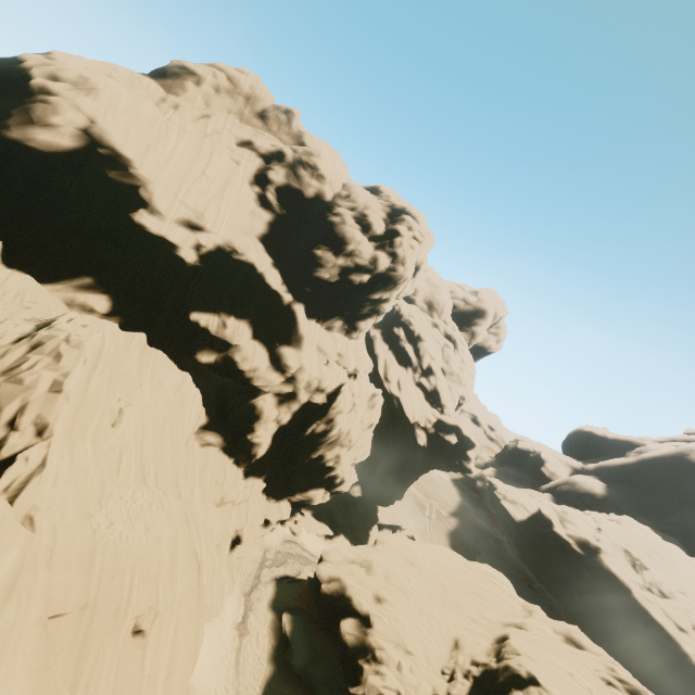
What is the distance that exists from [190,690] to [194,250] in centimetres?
2913

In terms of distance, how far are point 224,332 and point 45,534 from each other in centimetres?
1991

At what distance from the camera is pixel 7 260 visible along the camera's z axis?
24203mm

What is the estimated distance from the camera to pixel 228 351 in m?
30.2

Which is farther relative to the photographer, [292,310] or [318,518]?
[318,518]

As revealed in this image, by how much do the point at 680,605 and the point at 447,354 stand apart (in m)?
42.3

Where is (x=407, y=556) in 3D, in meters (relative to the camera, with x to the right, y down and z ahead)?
(5.31, 18.40, 30.59)

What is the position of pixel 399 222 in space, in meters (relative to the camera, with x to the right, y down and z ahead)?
(5.76, -14.00, 38.78)

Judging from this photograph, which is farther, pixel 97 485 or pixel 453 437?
pixel 453 437

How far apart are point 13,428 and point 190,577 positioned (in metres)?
9.54

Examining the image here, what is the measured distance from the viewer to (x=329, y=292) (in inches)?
1401

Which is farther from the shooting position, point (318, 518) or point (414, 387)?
point (414, 387)

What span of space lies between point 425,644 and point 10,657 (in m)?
21.5

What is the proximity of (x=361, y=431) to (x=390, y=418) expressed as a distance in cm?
1369

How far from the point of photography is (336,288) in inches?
1398

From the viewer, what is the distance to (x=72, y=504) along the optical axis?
1308 cm

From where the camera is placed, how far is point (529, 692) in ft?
54.9

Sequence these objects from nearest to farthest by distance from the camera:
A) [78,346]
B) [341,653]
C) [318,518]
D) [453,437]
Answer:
1. [78,346]
2. [341,653]
3. [318,518]
4. [453,437]

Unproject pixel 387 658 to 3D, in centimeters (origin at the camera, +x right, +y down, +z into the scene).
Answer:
(231, 1812, 2023)

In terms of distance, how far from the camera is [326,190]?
37531 mm

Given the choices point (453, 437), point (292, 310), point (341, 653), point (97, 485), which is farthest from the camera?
point (453, 437)

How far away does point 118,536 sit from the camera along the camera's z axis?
13.4 meters

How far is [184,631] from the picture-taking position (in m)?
13.6
